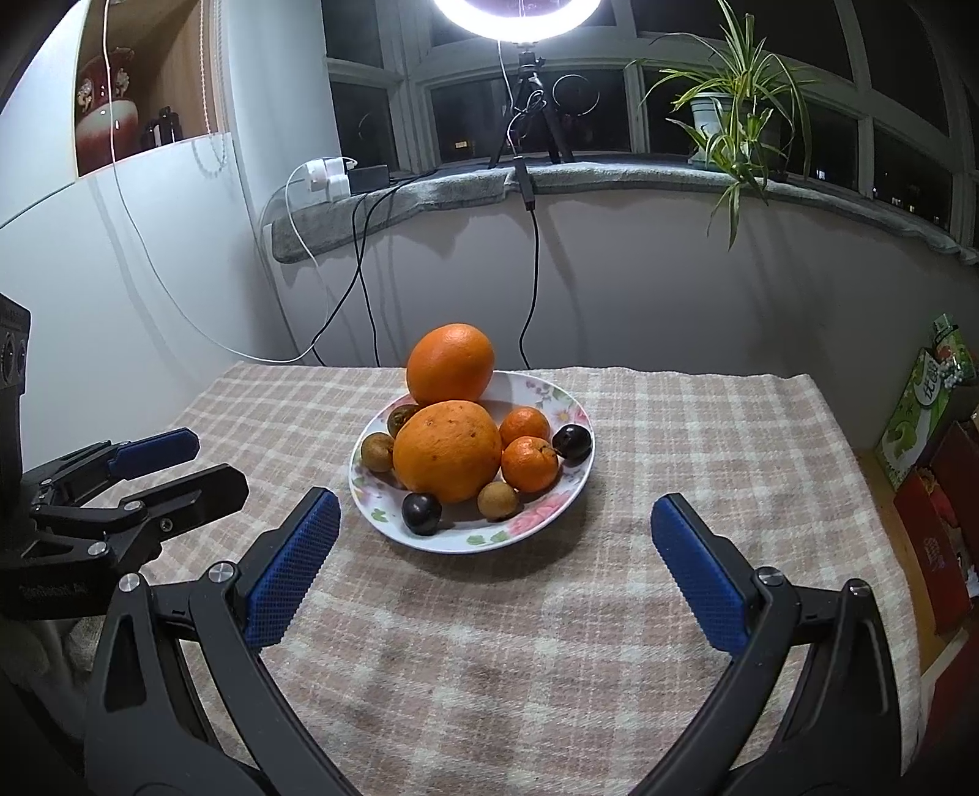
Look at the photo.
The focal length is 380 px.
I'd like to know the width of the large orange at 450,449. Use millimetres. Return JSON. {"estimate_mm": 71}
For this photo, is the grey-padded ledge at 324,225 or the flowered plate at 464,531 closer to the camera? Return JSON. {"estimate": "flowered plate"}
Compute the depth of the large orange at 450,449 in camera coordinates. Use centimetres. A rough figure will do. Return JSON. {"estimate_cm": 22}
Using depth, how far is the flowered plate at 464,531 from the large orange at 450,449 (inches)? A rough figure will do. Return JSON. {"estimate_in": 2}
